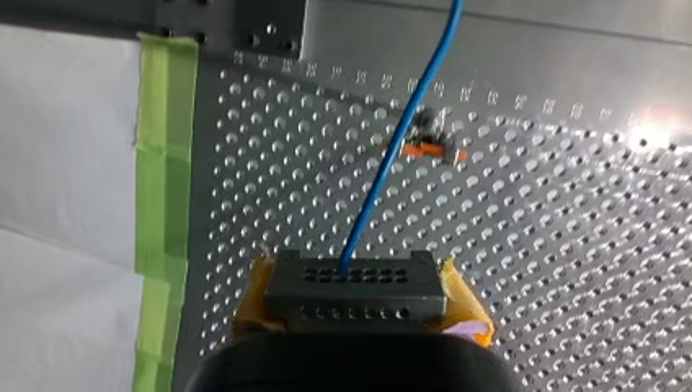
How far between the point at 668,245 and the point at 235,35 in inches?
14.43

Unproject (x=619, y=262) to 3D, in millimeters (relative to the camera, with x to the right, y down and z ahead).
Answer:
(209, 40, 381)

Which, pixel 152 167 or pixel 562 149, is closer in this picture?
pixel 562 149

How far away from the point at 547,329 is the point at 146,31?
40.7cm

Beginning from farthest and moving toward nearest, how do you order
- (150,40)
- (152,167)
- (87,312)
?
1. (87,312)
2. (152,167)
3. (150,40)

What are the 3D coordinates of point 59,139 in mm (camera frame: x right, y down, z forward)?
(-259, -63, 443)

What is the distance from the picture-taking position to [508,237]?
1.280 ft

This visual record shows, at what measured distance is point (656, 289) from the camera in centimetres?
38.0

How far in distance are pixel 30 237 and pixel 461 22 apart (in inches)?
17.29

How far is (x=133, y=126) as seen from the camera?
42.4 cm

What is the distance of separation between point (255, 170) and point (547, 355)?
0.288m

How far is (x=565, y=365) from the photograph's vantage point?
0.409 meters

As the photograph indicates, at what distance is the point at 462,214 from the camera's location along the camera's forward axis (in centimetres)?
39.1

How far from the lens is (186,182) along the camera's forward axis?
42.7 centimetres

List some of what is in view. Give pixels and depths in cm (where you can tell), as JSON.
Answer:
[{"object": "grey connector block", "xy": [356, 288]}, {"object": "orange-tipped clip", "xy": [434, 149], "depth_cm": 22.4}, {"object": "blue cable", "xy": [384, 175]}]

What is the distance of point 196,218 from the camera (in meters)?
0.435

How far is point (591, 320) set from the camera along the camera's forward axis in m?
0.395

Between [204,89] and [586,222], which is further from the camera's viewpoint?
[204,89]
